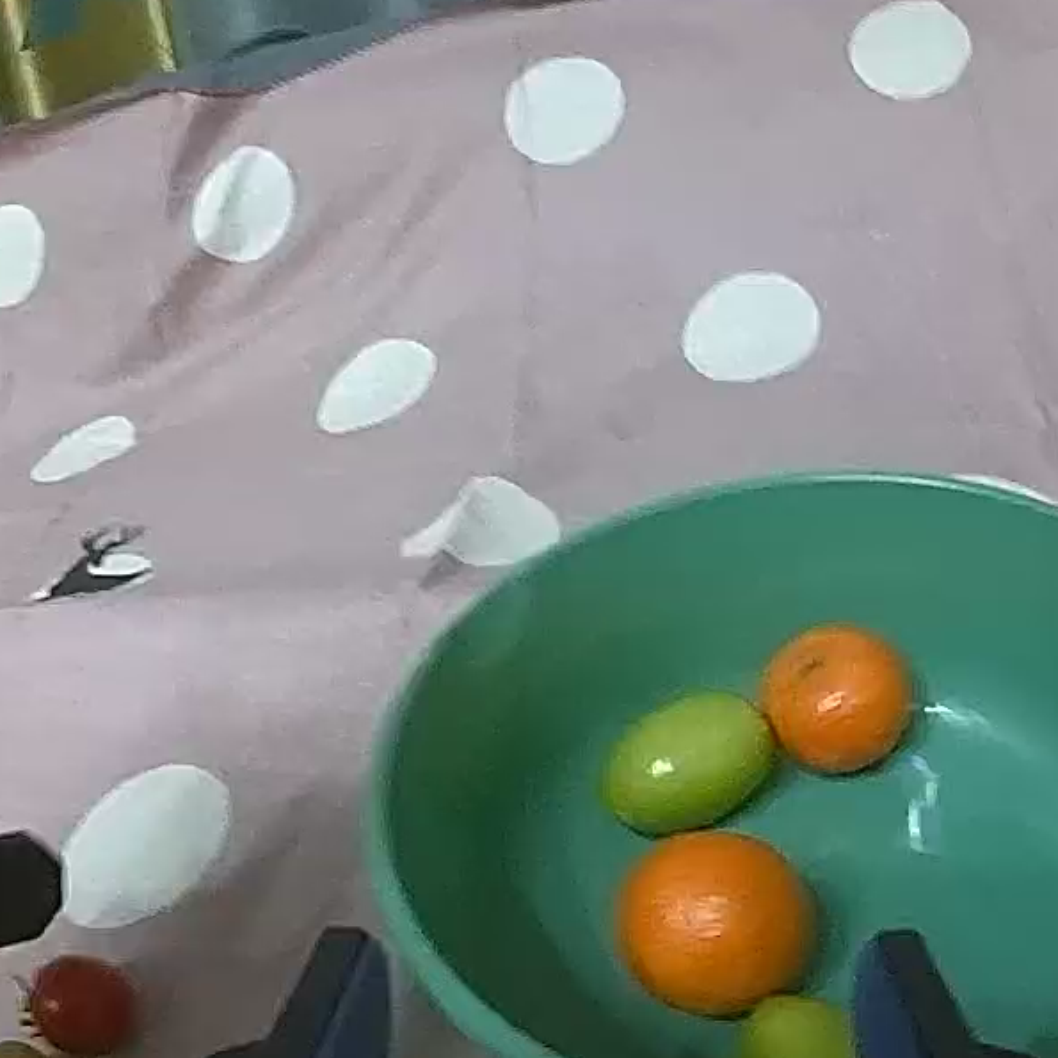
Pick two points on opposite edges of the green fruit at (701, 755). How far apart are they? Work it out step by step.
Actual span: about 4.9 cm
Endpoints: (611, 810), (763, 718)
Span in pixels = sqrt((763 - 611)^2 + (810 - 718)^2) = 178 px
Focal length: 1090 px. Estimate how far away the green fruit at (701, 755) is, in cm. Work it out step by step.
Distance = focal length * actual span / span in pixels = 1090 * 4.9 / 178 = 30.0 cm
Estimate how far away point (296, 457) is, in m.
0.533
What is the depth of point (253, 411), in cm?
58.0
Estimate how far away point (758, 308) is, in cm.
52.8
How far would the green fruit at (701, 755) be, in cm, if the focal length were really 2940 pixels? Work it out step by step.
Distance = focal length * actual span / span in pixels = 2940 * 4.9 / 178 = 80.9 cm
